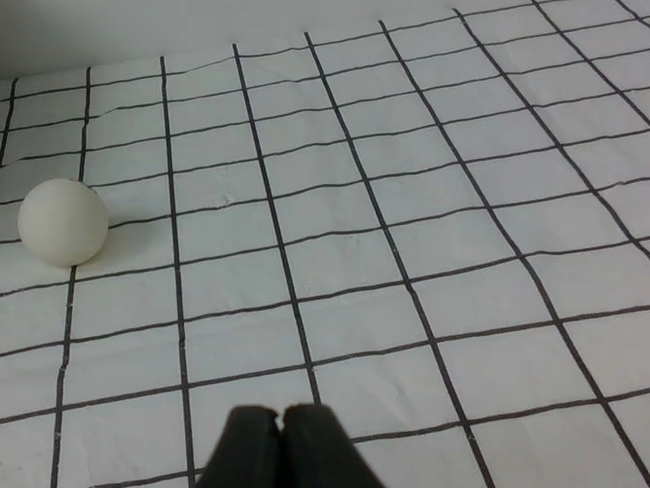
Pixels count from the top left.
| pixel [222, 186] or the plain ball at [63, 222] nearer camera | the plain ball at [63, 222] |
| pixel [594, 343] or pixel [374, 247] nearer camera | pixel [594, 343] |
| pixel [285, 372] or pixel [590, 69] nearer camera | pixel [285, 372] |
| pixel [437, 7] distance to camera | 60 cm |
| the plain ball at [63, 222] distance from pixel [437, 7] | 32 cm |
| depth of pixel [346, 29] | 59 cm |
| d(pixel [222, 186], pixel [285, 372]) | 14 cm |
